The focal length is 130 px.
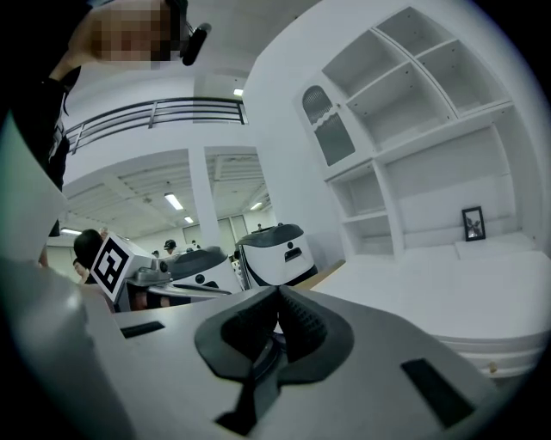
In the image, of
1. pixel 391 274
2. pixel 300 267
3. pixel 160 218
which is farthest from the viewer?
pixel 160 218

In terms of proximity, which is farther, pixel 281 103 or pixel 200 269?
pixel 281 103

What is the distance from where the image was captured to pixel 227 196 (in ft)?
13.391

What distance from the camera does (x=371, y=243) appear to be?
78.2 cm

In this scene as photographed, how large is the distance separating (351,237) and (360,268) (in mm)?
216

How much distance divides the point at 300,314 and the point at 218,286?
828 millimetres

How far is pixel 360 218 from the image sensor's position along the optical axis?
629 mm

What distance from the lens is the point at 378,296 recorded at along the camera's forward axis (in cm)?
36.6

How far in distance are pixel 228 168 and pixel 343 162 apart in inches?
103.92

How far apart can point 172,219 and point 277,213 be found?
14.512 ft

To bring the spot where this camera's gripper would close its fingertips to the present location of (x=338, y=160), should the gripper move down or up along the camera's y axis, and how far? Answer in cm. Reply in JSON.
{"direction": "up", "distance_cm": 38.8}

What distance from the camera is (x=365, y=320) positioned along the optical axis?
0.051 metres

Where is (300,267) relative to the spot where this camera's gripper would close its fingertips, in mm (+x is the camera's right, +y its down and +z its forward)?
(185, 321, 916)

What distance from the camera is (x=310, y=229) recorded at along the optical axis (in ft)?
4.431

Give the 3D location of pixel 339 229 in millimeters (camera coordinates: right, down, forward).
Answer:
(367, 42, 748)

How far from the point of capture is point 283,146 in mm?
1411

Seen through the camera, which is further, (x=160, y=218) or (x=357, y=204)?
(x=160, y=218)

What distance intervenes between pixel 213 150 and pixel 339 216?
1957mm

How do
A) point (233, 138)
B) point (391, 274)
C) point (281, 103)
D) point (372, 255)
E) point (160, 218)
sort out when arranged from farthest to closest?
point (160, 218)
point (233, 138)
point (281, 103)
point (372, 255)
point (391, 274)

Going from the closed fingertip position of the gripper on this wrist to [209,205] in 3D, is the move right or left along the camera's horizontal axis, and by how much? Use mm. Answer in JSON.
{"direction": "left", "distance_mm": 855}

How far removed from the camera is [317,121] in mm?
664

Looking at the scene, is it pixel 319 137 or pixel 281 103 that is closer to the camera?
pixel 319 137

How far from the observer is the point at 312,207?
4.121ft

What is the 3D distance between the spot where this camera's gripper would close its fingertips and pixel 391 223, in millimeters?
658

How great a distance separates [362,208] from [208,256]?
1.072 m

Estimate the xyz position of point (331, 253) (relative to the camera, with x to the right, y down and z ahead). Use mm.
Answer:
(491, 294, 1166)

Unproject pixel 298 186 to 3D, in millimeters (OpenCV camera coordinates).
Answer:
(208, -390, 1369)
